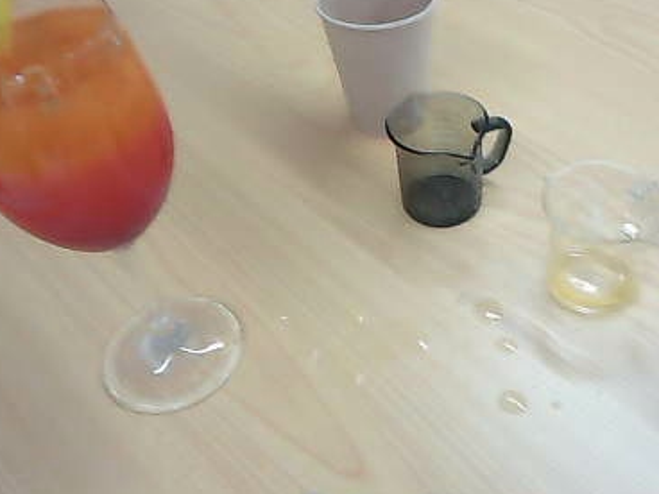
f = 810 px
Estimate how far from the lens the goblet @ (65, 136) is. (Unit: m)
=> Approx. 0.30 m.
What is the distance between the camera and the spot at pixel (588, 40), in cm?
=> Approx. 59 cm.
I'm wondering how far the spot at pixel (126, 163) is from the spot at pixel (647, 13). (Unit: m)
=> Approx. 0.46 m.
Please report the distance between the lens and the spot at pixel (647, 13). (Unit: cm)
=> Approx. 61 cm.
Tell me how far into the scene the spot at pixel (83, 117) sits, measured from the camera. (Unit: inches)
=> Approx. 12 in.
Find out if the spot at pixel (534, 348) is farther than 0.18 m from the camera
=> Yes.
